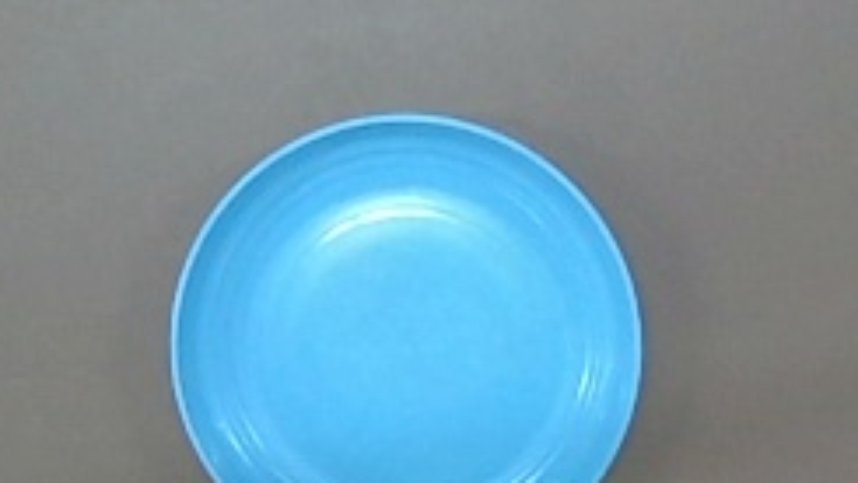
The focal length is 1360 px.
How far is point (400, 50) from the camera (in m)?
0.57
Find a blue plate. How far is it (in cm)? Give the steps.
Pixel: (407, 306)
Edge pixels: (173, 348), (639, 348)
Size in pixels = 639 - 173 = 466 px
Real size ≈ 19.6 cm
Distance = focal length · real size / size in pixels = 1360 · 19.6 / 466 = 57.2 cm
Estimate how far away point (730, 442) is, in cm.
60.9
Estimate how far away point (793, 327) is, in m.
0.60
